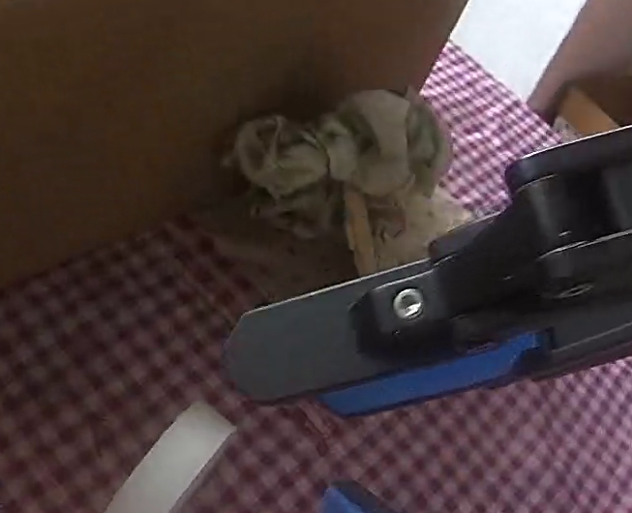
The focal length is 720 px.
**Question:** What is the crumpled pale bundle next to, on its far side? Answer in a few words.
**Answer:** a large brown panel

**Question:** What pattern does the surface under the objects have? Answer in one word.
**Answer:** Checked

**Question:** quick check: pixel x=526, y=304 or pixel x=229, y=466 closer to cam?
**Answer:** Pixel x=526, y=304.

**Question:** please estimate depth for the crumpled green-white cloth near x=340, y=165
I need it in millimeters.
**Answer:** 243 mm.

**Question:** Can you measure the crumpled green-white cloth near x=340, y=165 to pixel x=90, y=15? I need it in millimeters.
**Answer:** 103 mm.

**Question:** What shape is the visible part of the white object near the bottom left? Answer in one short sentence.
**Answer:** It is a curved band.

